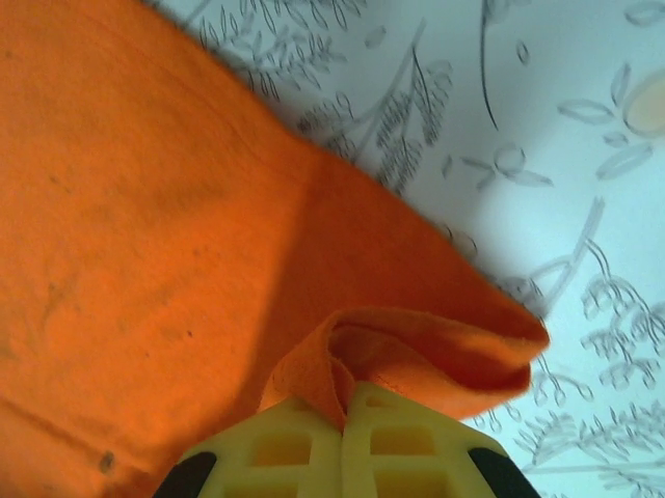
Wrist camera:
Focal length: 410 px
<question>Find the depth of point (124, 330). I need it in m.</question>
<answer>0.191 metres</answer>
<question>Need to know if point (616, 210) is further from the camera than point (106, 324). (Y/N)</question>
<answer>N</answer>
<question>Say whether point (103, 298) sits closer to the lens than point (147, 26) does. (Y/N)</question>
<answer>N</answer>
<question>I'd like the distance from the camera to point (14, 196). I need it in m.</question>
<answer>0.175 metres</answer>
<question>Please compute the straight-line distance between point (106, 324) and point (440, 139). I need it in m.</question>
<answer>0.177 metres</answer>
